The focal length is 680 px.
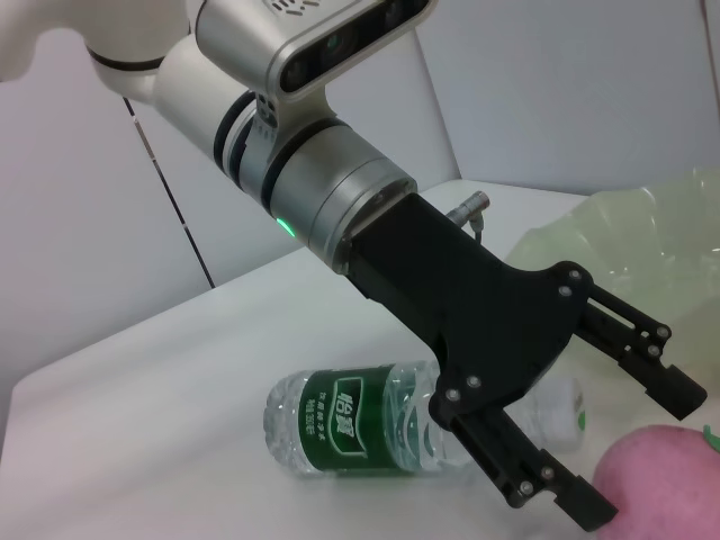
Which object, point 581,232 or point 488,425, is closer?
point 488,425

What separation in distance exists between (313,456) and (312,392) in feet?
0.12

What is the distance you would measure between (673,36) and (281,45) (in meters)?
0.42

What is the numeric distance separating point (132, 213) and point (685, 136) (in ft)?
1.90

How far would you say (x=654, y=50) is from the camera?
564mm

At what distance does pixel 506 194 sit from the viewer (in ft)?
2.62

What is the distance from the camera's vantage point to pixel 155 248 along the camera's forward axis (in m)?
0.81

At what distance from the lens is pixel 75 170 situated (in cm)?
75.3

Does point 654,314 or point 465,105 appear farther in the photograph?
point 465,105

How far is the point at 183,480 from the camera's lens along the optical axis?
459 mm

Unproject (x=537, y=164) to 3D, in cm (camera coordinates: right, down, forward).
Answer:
(19.0, -12.0, 76.6)

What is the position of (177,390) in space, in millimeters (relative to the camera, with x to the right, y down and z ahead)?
(-166, 104, 596)

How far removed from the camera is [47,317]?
774 millimetres

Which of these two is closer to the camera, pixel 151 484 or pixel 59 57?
pixel 151 484

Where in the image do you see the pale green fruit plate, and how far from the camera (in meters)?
[630,236], 0.511 meters

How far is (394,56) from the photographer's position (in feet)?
2.85

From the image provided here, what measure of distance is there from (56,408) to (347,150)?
487 mm

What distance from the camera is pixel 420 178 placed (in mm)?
921

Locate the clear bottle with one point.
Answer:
(370,428)

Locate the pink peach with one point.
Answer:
[666, 487]
